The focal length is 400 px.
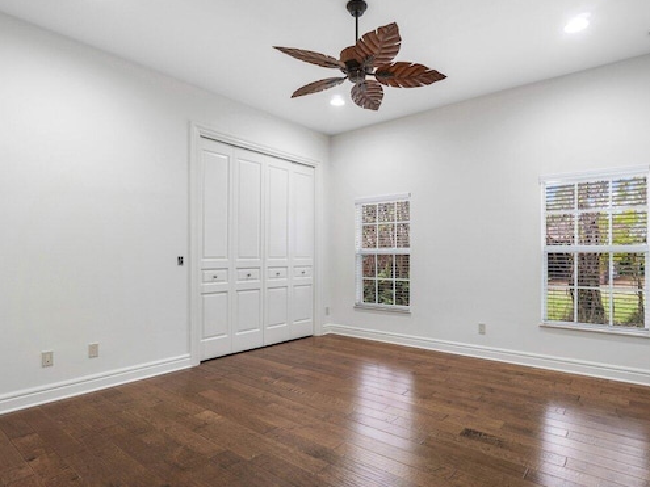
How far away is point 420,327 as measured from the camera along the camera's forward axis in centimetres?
474

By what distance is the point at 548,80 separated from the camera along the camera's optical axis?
3.79 m

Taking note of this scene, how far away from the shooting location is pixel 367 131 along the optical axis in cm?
536

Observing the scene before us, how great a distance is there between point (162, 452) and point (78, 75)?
3024 mm

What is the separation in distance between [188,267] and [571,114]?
408 centimetres

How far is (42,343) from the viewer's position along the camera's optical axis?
324cm

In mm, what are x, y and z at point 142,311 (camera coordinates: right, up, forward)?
(-1674, -633, 3809)

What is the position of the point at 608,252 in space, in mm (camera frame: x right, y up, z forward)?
(2615, -85, 3441)

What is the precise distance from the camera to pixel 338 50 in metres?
3.39

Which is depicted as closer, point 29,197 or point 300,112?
point 29,197

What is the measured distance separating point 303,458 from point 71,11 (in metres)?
3.46

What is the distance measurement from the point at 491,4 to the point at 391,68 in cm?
95

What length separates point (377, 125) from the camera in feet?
17.2

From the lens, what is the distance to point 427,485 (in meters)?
1.90

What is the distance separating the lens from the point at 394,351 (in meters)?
4.61

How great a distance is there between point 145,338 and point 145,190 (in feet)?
4.50

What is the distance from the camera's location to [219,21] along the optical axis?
10.1ft

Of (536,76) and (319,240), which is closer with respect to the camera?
(536,76)

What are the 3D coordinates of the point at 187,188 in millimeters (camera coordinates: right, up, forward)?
(-1388, 563, 4151)

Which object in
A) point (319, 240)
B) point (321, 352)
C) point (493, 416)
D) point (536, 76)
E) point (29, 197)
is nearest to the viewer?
point (493, 416)

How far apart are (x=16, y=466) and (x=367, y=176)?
4.35 metres

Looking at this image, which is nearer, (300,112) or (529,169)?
(529,169)

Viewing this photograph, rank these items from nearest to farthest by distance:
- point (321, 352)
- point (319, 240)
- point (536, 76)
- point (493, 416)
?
point (493, 416)
point (536, 76)
point (321, 352)
point (319, 240)
